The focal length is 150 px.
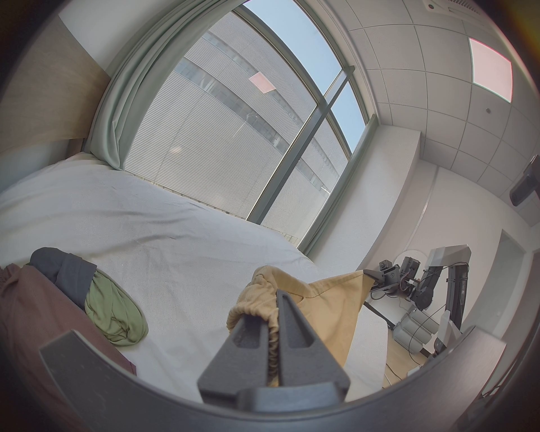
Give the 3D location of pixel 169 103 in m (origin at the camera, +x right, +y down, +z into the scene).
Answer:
(-0.723, -0.815, 0.748)

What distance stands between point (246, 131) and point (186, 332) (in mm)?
1402

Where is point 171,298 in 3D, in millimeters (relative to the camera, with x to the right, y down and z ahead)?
(-233, 197, 279)

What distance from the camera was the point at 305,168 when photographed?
5.492 feet

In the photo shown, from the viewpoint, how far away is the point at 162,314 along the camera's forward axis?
0.755 feet

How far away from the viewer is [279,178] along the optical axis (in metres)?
1.513

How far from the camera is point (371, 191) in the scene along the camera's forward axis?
1.846m

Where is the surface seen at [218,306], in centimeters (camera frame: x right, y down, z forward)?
(-13.9, 24.5, 34.7)

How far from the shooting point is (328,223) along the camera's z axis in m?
2.124

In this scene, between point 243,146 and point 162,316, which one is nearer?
point 162,316

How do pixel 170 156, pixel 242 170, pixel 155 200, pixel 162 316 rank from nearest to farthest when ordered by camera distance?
pixel 162 316 < pixel 155 200 < pixel 170 156 < pixel 242 170

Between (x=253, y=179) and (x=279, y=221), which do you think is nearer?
(x=253, y=179)

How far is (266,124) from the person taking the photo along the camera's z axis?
127.0 centimetres

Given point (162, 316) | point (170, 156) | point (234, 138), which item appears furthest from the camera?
point (234, 138)

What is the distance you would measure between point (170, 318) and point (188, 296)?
8.3 centimetres

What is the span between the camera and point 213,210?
1.104 metres

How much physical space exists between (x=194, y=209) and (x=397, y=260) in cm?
276.6

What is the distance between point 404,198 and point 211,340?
2868 millimetres

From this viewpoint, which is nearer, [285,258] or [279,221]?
[285,258]

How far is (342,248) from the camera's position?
6.290 ft

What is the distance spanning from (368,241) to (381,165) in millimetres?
1188

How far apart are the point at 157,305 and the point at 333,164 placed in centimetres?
229.3

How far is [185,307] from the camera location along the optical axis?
28.3cm
